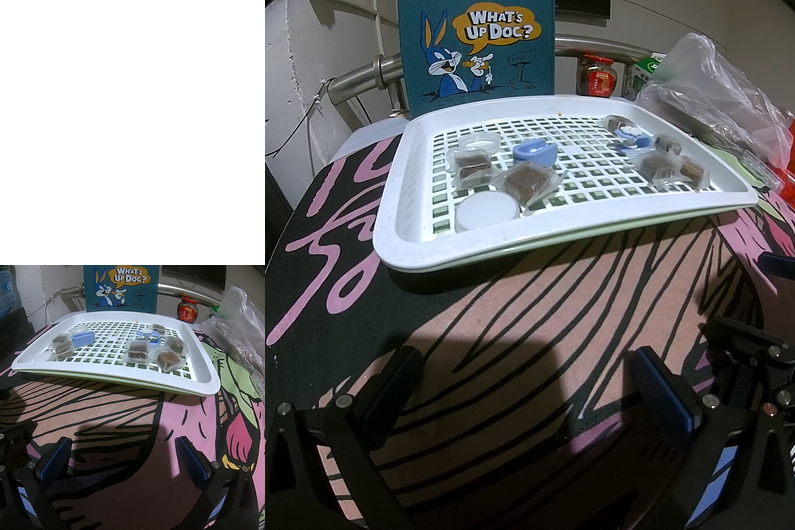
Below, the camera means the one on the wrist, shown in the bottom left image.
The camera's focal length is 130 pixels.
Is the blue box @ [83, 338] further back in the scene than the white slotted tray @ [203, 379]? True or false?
True.

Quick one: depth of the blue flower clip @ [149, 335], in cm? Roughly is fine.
20

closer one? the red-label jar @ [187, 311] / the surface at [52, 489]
surface at [52, 489]

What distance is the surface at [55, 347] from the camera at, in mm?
168

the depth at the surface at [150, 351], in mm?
168

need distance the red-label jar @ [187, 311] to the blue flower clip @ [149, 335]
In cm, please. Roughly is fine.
31

